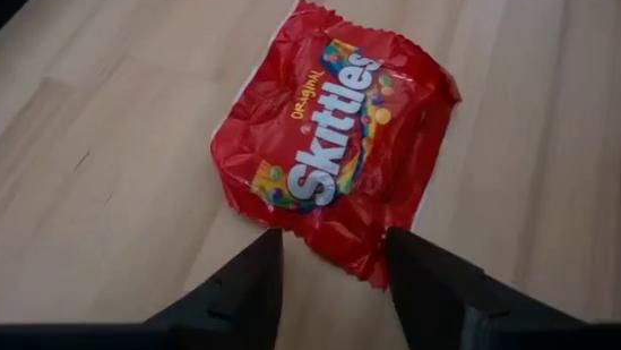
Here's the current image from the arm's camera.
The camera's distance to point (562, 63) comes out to 132 millimeters.
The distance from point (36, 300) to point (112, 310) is 24 millimeters.
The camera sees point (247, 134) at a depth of 115 millimeters.
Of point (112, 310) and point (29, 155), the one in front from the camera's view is point (112, 310).
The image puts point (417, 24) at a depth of 142 millimeters.
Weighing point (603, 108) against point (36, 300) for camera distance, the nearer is point (36, 300).
